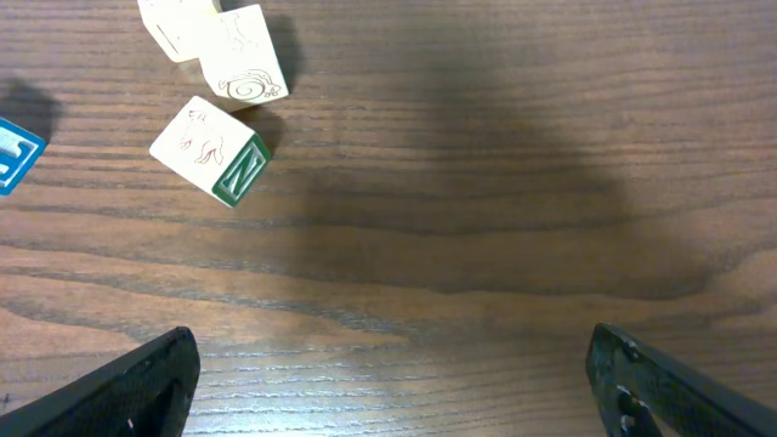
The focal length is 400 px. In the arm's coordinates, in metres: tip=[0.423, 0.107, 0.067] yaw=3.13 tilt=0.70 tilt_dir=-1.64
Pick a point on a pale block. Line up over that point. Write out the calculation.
Pale block: at (238, 60)
Going straight down, the gripper lands at: (376, 346)
Offset right in the picture: about -0.059 m
Offset up in the picture: about 0.114 m
Picture right, in the arm's axes = (cos(yaw), sin(yaw)) = (cos(3.13), sin(3.13)) = (-1.000, 0.012)
Picture up, in the arm's axes = (-sin(yaw), cos(yaw)) = (-0.012, -1.000)
Move = offset right * picture right + offset up * picture up = -0.059 * (-1.000, 0.012) + 0.114 * (-0.012, -1.000) = (0.058, -0.115) m
Target = tip + move = (0.423, 0.107) + (0.058, -0.115) = (0.481, -0.008) m
Length of the move = sqrt(0.058^2 + (-0.115)^2) = 0.129 m
Lined up already (within 0.02 m)? 0.129 >= 0.02, so no
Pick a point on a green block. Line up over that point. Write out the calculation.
Green block: at (244, 170)
Going straight down, the gripper lands at: (376, 346)
Offset right in the picture: about -0.057 m
Offset up in the picture: about 0.071 m
Picture right, in the arm's axes = (cos(yaw), sin(yaw)) = (cos(3.13), sin(3.13)) = (-1.000, 0.012)
Picture up, in the arm's axes = (-sin(yaw), cos(yaw)) = (-0.012, -1.000)
Move = offset right * picture right + offset up * picture up = -0.057 * (-1.000, 0.012) + 0.071 * (-0.012, -1.000) = (0.056, -0.072) m
Target = tip + move = (0.423, 0.107) + (0.056, -0.072) = (0.479, 0.035) m
Length of the move = sqrt(0.056^2 + (-0.072)^2) = 0.091 m
Lined up already (within 0.02 m)? 0.091 >= 0.02, so no
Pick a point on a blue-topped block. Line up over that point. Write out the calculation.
Blue-topped block: at (22, 146)
Going straight down, the gripper lands at: (376, 346)
Offset right in the picture: about -0.155 m
Offset up in the picture: about 0.082 m
Picture right, in the arm's axes = (cos(yaw), sin(yaw)) = (cos(3.13), sin(3.13)) = (-1.000, 0.012)
Picture up, in the arm's axes = (-sin(yaw), cos(yaw)) = (-0.012, -1.000)
Move = offset right * picture right + offset up * picture up = -0.155 * (-1.000, 0.012) + 0.082 * (-0.012, -1.000) = (0.154, -0.084) m
Target = tip + move = (0.423, 0.107) + (0.154, -0.084) = (0.577, 0.023) m
Length of the move = sqrt(0.154^2 + (-0.084)^2) = 0.175 m
Lined up already (within 0.02 m)? 0.175 >= 0.02, so no
